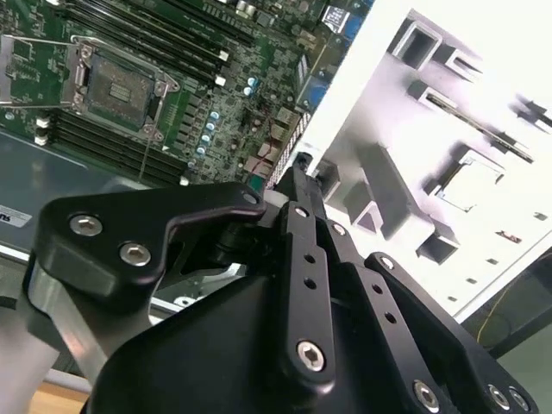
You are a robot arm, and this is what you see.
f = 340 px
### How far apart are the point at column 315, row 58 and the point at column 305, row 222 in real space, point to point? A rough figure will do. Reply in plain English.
Best guess: 14 cm.

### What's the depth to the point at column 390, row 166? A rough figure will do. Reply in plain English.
The camera is 32 cm from the point at column 390, row 166.

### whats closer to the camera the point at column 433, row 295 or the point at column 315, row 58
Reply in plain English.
The point at column 315, row 58 is closer.

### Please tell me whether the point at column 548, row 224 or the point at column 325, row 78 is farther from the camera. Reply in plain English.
That would be the point at column 548, row 224.

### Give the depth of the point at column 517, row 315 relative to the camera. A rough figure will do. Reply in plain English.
The depth is 166 cm.

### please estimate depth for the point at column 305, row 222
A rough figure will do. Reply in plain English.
11 cm from the camera.

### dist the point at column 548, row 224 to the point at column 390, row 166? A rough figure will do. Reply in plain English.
Looks like 25 cm.

